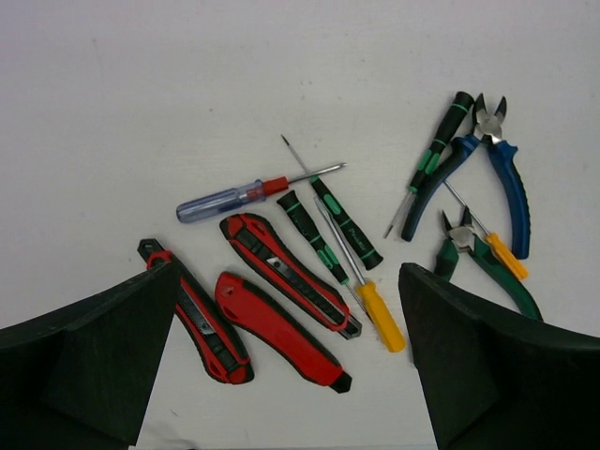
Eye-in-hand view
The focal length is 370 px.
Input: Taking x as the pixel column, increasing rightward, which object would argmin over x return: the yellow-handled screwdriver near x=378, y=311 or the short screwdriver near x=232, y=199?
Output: the short screwdriver
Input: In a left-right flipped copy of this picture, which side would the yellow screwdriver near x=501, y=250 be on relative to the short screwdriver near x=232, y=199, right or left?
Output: left
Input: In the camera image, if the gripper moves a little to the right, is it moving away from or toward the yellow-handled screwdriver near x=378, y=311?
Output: toward
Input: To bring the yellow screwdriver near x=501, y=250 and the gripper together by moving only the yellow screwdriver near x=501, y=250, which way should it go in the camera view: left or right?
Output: left
